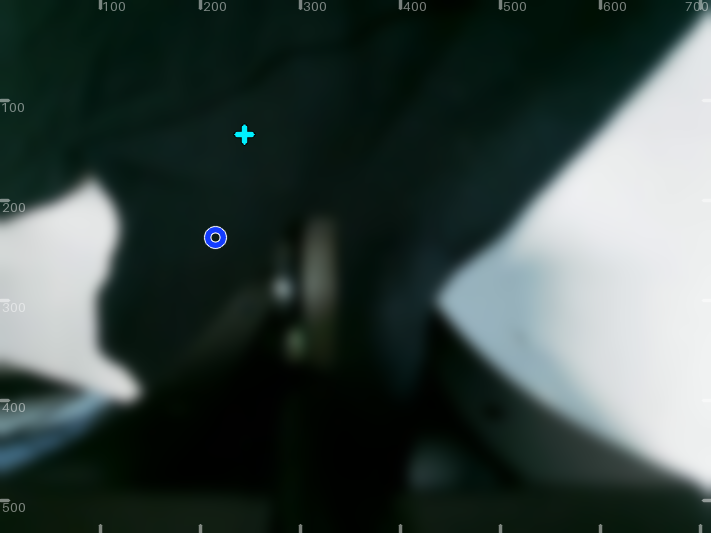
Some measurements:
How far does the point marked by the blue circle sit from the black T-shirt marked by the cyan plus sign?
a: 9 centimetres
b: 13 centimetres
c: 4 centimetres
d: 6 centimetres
d: 6 centimetres
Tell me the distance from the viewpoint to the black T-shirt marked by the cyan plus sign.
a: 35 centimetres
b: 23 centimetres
b: 23 centimetres
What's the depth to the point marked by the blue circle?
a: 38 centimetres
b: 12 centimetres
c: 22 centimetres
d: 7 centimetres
c: 22 centimetres
